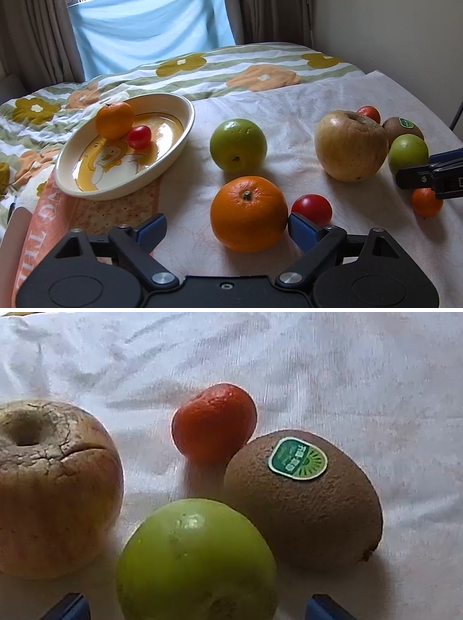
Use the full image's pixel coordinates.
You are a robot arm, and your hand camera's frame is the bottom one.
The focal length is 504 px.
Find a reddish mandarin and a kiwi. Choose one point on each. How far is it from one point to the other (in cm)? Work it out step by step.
Reddish mandarin: at (215, 421), depth ≈ 21.3 cm
Kiwi: at (306, 502), depth ≈ 17.4 cm
Gap in the image plane ≈ 4.5 cm
Depth gap = 21.3 − 17.4 = 3.9 cm
Total distance = √(gap in the image plane² + depth gap²) = √(4.5² + 3.9²) = 6.0 cm
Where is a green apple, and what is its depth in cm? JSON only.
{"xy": [198, 576], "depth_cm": 14.6}
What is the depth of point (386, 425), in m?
0.237
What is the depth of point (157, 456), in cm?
24.0
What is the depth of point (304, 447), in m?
0.185
